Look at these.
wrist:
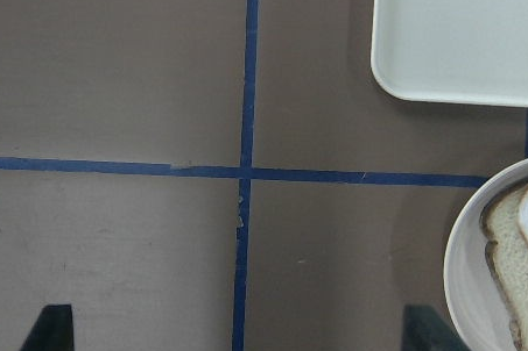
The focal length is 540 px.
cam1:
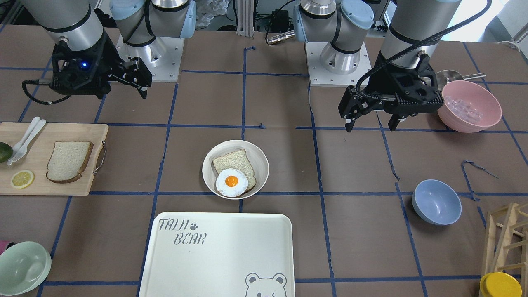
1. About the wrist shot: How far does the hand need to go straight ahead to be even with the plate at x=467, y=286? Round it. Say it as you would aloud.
Twenty-eight centimetres.
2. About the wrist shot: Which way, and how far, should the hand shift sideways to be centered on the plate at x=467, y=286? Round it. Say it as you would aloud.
Twenty-two centimetres right.
